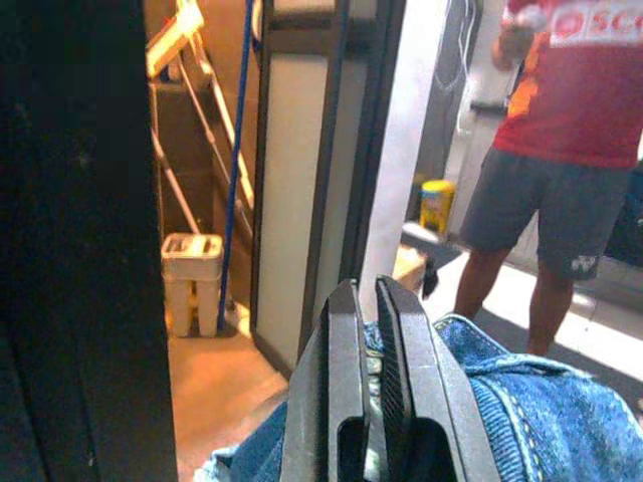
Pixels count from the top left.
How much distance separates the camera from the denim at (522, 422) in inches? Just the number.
3.9
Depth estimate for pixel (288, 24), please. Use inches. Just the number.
36.4
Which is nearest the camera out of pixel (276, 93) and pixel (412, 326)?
pixel (412, 326)
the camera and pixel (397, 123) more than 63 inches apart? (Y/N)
N
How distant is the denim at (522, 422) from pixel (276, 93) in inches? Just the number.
38.5
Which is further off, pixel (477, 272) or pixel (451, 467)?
pixel (477, 272)
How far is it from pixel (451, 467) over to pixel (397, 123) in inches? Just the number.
39.6
